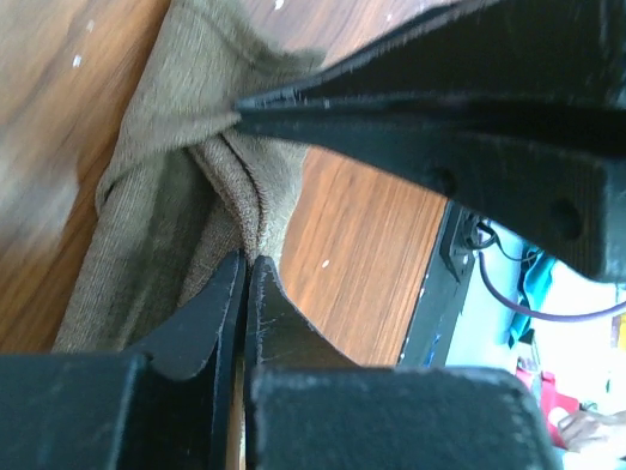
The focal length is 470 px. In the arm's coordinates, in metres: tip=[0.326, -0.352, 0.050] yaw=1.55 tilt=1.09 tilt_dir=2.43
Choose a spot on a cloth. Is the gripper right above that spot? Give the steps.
Cloth: at (192, 191)
Where the gripper would land: (194, 251)
Gap right in the picture: about 0.002 m
Gap up in the picture: about 0.021 m
Picture right, in the arm's axes = (cos(yaw), sin(yaw)) = (cos(1.55), sin(1.55)) = (0.021, 1.000)
Picture up, in the arm's axes = (-sin(yaw), cos(yaw)) = (-1.000, 0.021)
Move = gap right * picture right + gap up * picture up = 0.002 * (0.021, 1.000) + 0.021 * (-1.000, 0.021) = (-0.021, 0.002) m
Goal = tip + move = (0.326, -0.352) + (-0.021, 0.002) = (0.305, -0.350) m
Length of the move = sqrt((-0.021)^2 + 0.002^2) = 0.021 m
Lined up (within 0.02 m)? 0.021 >= 0.02, so no
